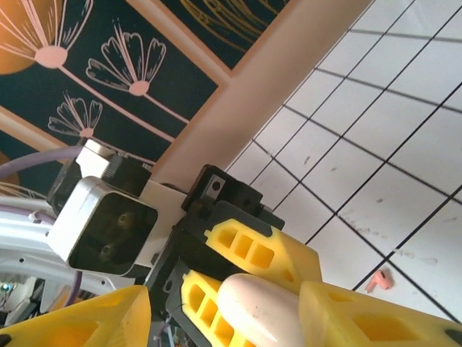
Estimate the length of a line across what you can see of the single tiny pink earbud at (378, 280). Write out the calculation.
Real size ≈ 2.3 cm
Endpoints: (370, 282), (391, 278)
Size in the image = √((391 − 370)² + (282 − 278)²) = 21 px
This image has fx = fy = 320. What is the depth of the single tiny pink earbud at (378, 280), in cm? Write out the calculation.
Distance from the camera = focal length × real size / size in the image = 320 × 2.3 / 21 = 35.0 cm
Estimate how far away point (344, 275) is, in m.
0.405
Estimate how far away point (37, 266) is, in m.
0.412
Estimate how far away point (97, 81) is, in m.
0.640
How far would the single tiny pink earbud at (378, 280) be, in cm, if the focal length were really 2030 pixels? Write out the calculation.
Distance from the camera = focal length × real size / size in the image = 2030 × 2.3 / 21 = 222.3 cm
